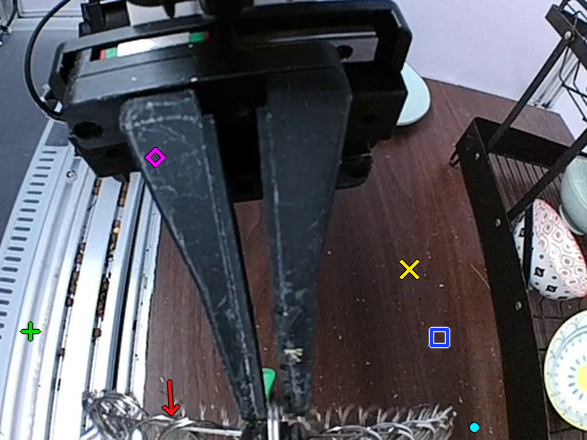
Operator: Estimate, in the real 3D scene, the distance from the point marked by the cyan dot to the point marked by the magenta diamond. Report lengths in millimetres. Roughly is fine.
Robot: around 383mm
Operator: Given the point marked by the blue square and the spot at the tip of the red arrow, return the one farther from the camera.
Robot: the point marked by the blue square
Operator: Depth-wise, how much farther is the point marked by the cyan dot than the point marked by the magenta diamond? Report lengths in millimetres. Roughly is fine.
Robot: around 248mm
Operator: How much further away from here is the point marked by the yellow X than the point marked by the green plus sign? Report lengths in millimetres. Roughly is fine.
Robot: around 123mm
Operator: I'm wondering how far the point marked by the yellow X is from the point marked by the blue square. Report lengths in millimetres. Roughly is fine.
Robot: around 76mm
